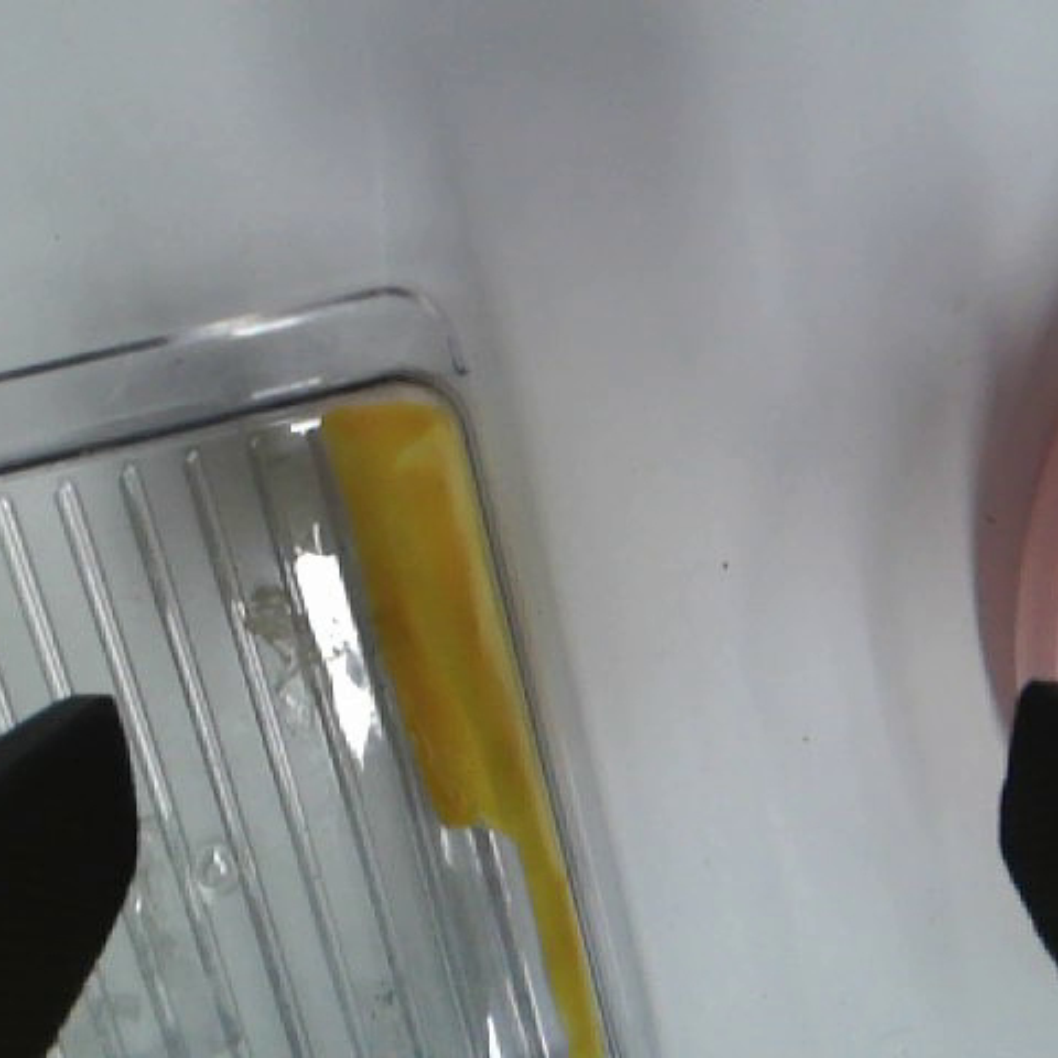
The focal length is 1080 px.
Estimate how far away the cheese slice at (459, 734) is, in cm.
20.5
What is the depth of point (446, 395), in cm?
20.1
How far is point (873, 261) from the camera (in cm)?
20.8
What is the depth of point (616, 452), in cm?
20.8
